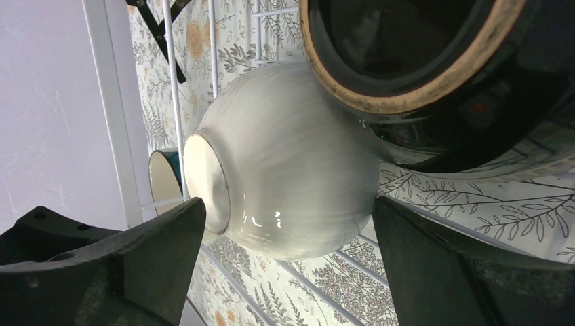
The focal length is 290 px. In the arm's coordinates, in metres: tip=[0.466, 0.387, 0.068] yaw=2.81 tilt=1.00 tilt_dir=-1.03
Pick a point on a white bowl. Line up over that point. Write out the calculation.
White bowl: at (282, 174)
Where the gripper would land: (288, 202)
Error right in the image ≈ 0.014 m, ignoring height (the point only appears left of the landing spot because of the viewpoint)
Error up in the image ≈ 0.023 m
Image right, in the arm's axes = (cos(yaw), sin(yaw)) = (cos(2.81), sin(2.81)) = (-0.946, 0.326)
Image up, in the arm's axes = (-sin(yaw), cos(yaw)) = (-0.326, -0.946)
Move = error right × image right + error up × image up = 0.014 × (-0.946, 0.326) + 0.023 × (-0.326, -0.946) = (-0.021, -0.017) m
New position = tip + move = (0.466, 0.387) + (-0.021, -0.017) = (0.445, 0.370) m
Length of the move = √((-0.021)² + (-0.017)²) = 0.027 m
Lined up before the move (within 0.02 m)? 0.027 ≥ 0.02, so no
